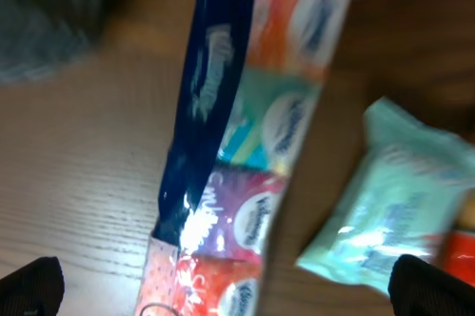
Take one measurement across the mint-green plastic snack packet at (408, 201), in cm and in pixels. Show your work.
Actual span ≈ 11.0 cm
Endpoints: (365, 284), (445, 132)
Apparent span = sqrt((445 - 365)^2 + (284 - 132)^2) = 172 px
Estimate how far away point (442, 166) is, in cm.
17.7
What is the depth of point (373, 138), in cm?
19.8
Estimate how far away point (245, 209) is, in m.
0.165
